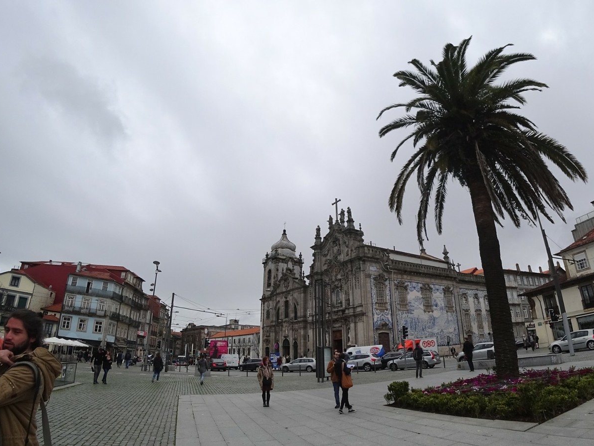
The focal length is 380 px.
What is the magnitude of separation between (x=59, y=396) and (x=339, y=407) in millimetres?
11082

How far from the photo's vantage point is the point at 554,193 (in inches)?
486

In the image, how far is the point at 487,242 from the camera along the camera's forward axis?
1270 centimetres

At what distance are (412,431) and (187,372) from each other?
36402 mm

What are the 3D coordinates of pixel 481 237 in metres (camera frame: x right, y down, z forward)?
(6.55, 0.52, 12.97)

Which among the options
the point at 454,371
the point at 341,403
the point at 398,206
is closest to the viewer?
the point at 341,403

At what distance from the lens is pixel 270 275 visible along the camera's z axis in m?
68.9

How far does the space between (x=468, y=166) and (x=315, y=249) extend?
4480cm

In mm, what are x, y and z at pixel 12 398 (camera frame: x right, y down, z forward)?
(-1975, 1226, 2902)

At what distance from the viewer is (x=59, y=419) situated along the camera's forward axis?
34.5 ft

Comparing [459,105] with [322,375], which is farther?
[322,375]

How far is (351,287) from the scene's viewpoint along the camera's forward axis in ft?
161

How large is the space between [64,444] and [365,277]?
42569 mm

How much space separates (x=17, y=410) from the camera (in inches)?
118

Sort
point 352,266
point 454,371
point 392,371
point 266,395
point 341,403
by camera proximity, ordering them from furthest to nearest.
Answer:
point 352,266
point 392,371
point 454,371
point 266,395
point 341,403

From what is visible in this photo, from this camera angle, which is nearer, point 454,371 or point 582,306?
point 454,371

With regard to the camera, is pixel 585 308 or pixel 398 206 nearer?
pixel 398 206

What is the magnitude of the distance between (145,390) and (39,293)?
1824 inches

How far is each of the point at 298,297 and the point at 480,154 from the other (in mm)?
48756

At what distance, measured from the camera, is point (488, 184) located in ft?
39.7

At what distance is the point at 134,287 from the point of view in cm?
6879

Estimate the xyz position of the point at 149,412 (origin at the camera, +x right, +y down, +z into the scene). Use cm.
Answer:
(-433, 565, 1194)

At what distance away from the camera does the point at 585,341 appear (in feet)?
79.6
